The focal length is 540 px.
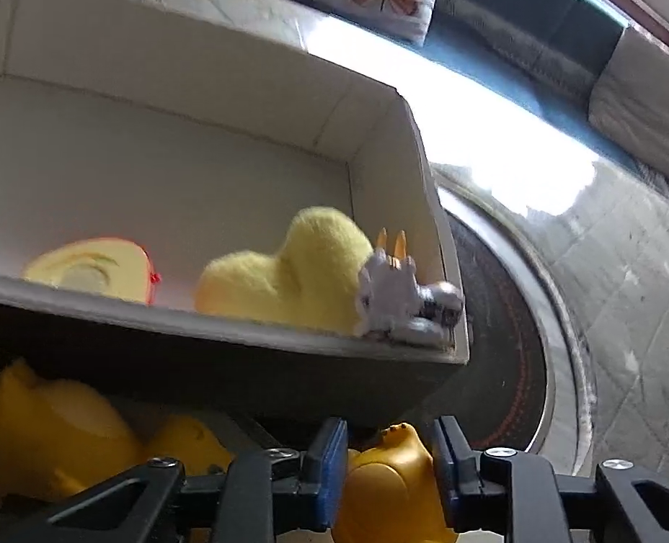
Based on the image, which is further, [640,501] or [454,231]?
[454,231]

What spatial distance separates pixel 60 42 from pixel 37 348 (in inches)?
7.71

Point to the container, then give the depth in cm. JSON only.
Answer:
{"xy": [172, 329], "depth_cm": 15.7}

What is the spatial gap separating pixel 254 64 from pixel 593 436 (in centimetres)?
31.0

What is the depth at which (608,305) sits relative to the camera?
15.90 inches

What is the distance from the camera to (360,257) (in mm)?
218

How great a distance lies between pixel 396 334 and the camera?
0.621 ft

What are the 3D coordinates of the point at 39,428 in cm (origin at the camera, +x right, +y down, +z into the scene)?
(-8.9, 4.5, 13.7)

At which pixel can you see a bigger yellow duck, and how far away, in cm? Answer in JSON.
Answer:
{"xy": [50, 430], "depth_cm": 13.9}

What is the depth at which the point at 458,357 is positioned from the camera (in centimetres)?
19.9

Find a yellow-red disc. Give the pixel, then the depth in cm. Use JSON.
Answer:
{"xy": [89, 271], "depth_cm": 19.5}

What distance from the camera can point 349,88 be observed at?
309mm

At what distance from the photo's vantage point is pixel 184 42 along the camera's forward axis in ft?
0.91

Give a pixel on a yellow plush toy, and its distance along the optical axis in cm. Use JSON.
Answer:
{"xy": [288, 271], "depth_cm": 21.5}

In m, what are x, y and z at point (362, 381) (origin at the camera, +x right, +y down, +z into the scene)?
(0.010, 0.041, 0.198)

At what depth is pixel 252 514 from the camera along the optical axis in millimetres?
78

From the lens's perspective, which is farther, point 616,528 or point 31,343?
point 31,343

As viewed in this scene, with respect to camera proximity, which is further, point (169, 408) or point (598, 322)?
point (598, 322)

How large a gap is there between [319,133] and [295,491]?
0.27m

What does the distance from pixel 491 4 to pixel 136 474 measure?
189.8 cm

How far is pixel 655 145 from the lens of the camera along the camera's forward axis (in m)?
1.73
